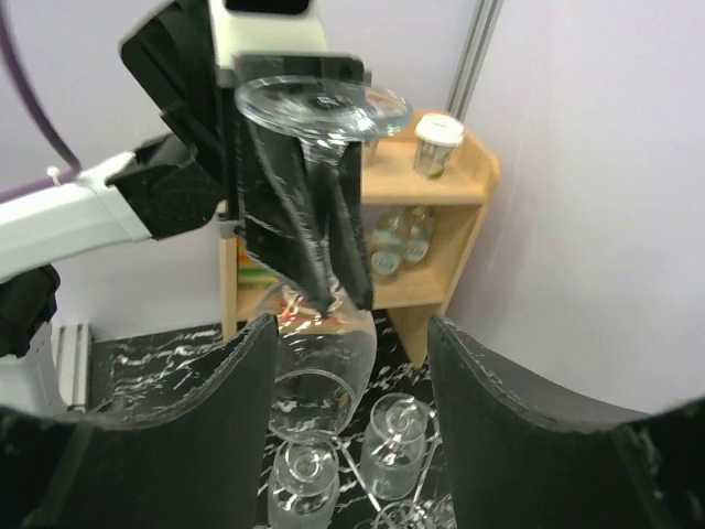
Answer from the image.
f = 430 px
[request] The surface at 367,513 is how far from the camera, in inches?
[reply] 26.9
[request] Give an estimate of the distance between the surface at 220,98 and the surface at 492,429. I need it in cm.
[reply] 19.6
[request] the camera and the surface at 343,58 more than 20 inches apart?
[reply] No
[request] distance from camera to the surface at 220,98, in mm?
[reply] 210
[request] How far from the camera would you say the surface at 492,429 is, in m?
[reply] 0.079
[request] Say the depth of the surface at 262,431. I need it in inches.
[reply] 4.9
